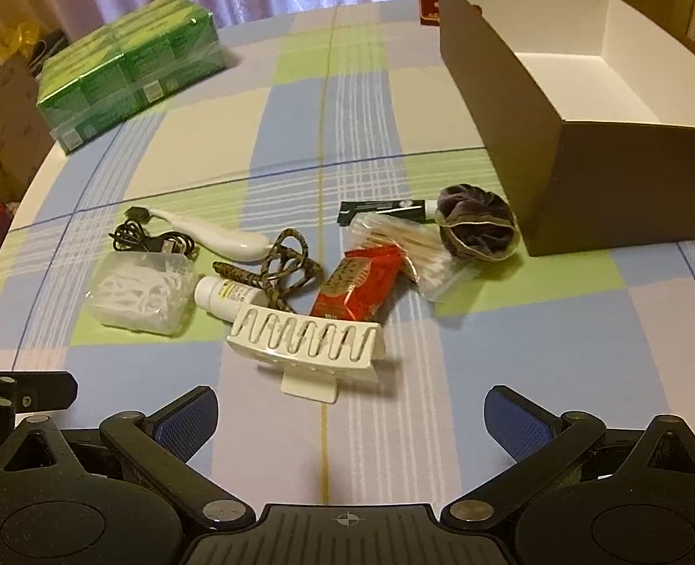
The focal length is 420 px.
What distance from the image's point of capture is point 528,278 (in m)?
0.277

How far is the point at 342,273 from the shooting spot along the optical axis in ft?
0.863

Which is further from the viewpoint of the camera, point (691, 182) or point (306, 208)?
point (306, 208)

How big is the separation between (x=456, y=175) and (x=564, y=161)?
14.0cm

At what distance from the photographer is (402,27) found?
54.4cm

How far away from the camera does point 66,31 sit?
3.788ft

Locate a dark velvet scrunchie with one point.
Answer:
(475,228)

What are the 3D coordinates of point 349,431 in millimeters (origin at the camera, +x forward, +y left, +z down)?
(234, -1, 86)

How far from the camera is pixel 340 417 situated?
240 mm

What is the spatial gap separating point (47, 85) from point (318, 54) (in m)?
0.388

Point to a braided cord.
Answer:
(287, 263)

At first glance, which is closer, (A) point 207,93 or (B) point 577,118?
(B) point 577,118

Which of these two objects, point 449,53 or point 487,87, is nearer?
point 487,87

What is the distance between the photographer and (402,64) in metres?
0.475

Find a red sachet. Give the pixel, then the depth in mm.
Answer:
[359, 287], 254 mm

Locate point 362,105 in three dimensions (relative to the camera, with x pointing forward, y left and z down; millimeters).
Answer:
(426, -16, -189)

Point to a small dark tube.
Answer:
(381, 207)

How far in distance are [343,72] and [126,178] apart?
28.8cm

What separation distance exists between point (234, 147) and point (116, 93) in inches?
8.68

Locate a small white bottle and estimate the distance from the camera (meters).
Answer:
(223, 294), 0.271 meters

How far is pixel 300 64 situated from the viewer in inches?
19.98

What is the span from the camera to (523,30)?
439mm
